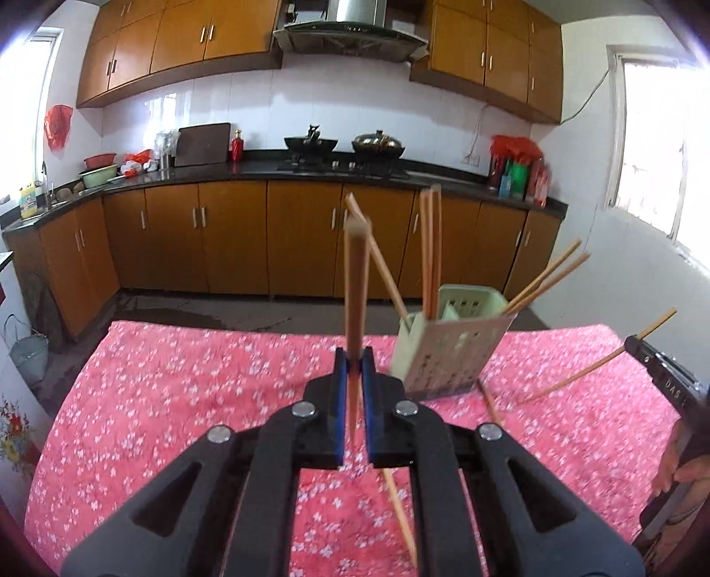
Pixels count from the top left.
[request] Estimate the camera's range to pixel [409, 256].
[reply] approx. 1.531 metres
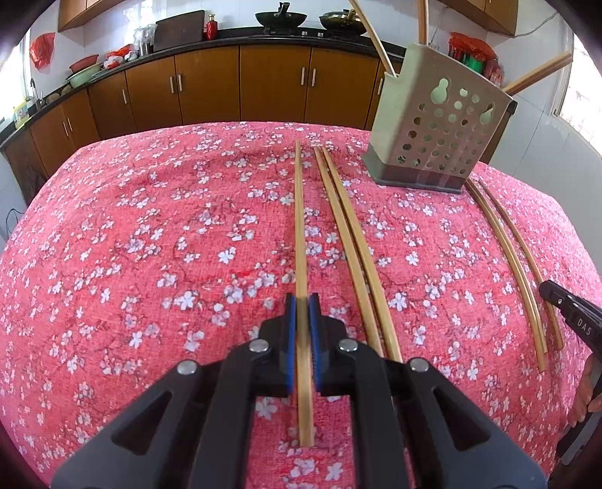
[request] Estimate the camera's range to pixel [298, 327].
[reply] approx. 0.113 metres
